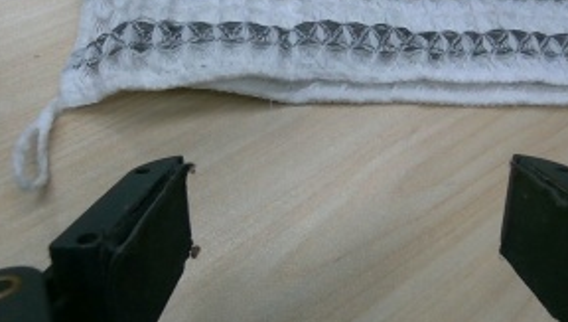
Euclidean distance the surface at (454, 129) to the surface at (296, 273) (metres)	0.079
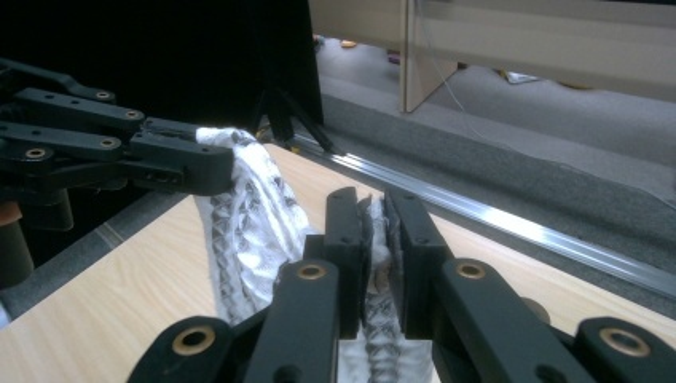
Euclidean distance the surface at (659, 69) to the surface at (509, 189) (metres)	0.588
